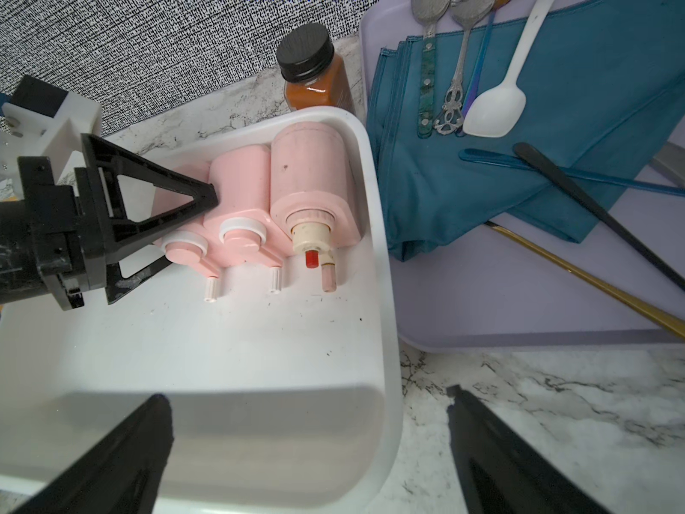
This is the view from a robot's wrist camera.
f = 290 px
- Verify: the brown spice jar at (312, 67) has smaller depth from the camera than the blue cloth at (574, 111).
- Yes.
